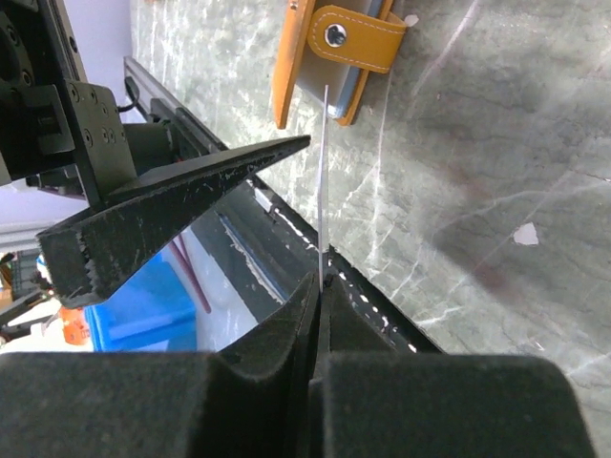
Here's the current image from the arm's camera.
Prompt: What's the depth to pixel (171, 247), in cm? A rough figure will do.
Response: It's about 61 cm away.

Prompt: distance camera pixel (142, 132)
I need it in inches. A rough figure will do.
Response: About 18 in.

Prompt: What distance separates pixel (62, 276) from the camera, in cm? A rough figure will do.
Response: It's roughly 10 cm from the lens.

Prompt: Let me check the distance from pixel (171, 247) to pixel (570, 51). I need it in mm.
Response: I get 560 mm.

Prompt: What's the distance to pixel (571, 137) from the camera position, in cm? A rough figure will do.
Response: The camera is 13 cm from pixel (571, 137).

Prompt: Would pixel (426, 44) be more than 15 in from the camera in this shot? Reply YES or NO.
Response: NO.

